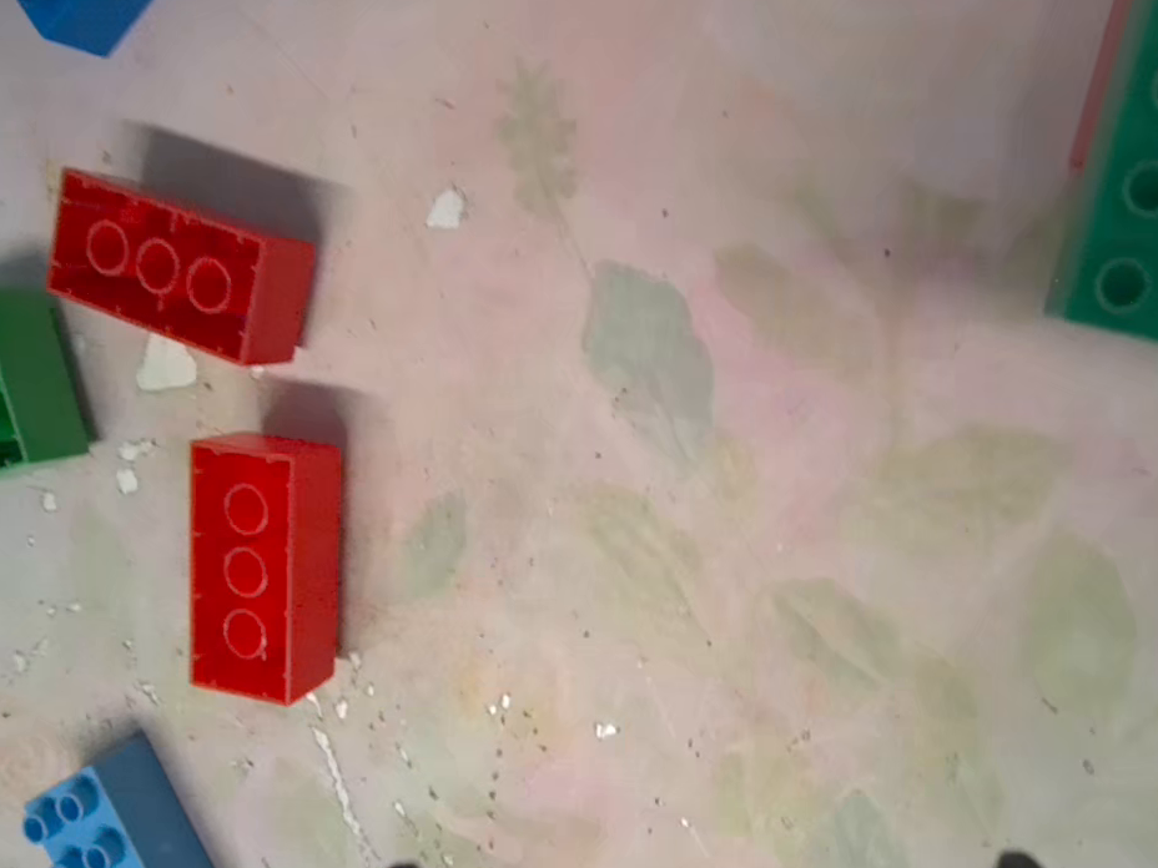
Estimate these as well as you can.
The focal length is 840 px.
1. If the image were rotated a full 360 degrees, which side would the red lego brick seen at (189, 276) be on, right or left?
left
2. On which side should I place a label so it stays clear of the red lego brick seen at (189, 276), left or right?
right
